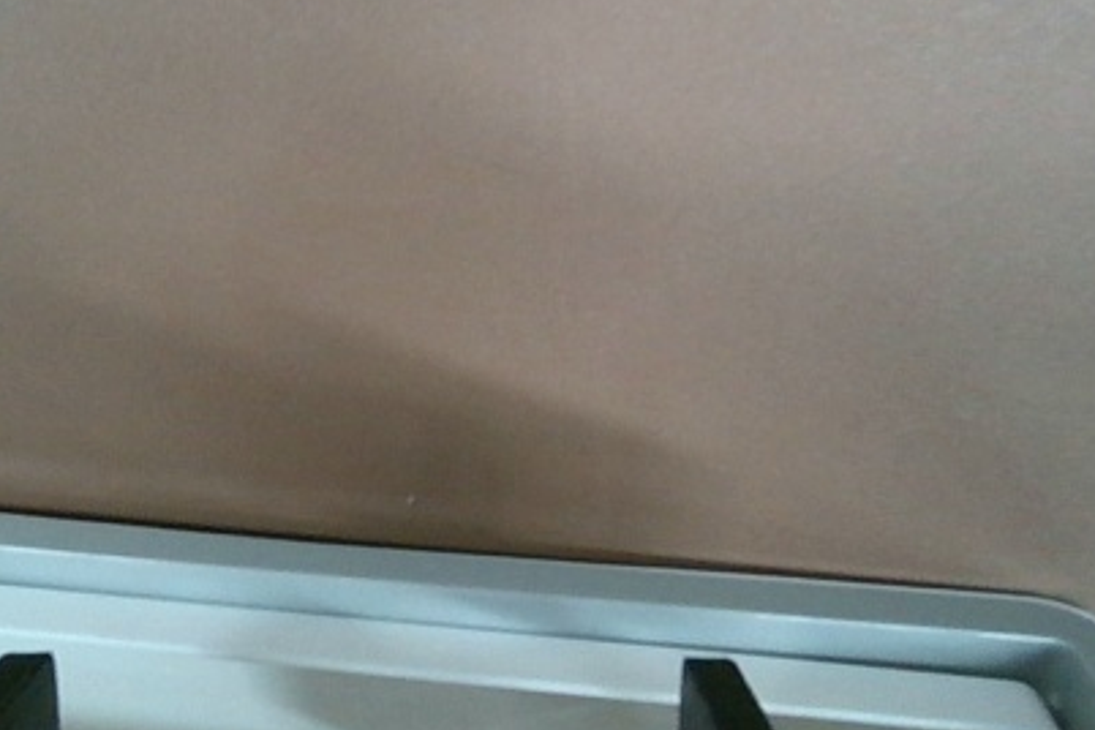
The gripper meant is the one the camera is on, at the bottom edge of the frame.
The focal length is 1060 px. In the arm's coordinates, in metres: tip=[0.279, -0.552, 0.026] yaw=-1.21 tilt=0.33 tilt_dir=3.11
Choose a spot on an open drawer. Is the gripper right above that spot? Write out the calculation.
Open drawer: at (374, 592)
Spot straight below the gripper: (382, 667)
Gap right in the image ≈ -0.003 m
Gap up in the image ≈ 0.006 m
Image right, in the arm's axes = (cos(yaw), sin(yaw)) = (cos(-1.21), sin(-1.21)) = (0.353, -0.936)
Image up, in the arm's axes = (-sin(yaw), cos(yaw)) = (0.936, 0.353)
Move = gap right · image right + gap up · image up = -0.003 · (0.353, -0.936) + 0.006 · (0.936, 0.353) = (0.005, 0.005) m
Goal = tip + move = (0.279, -0.552) + (0.005, 0.005) = (0.284, -0.547) m
Distance to move = √(0.005² + 0.005²) = 0.007 m
Lined up (within 0.02 m)? 0.007 < 0.02, so yes
